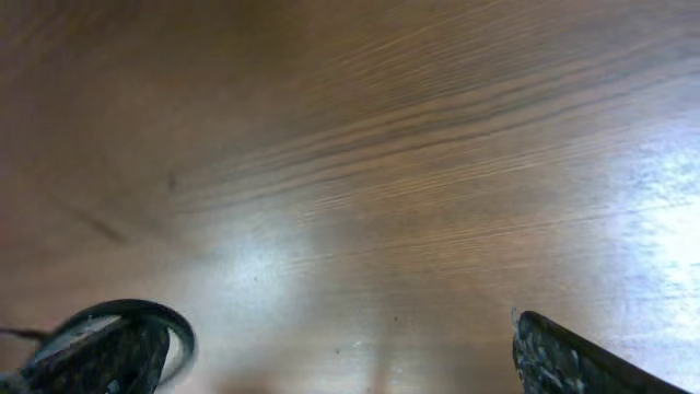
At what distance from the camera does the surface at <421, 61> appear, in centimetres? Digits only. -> 20.4
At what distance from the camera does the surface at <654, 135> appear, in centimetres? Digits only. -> 18.9
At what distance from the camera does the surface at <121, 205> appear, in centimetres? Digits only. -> 34.6
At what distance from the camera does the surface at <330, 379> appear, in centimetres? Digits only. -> 39.5
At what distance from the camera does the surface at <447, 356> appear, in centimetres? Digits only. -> 32.2
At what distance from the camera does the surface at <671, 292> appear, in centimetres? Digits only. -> 23.1
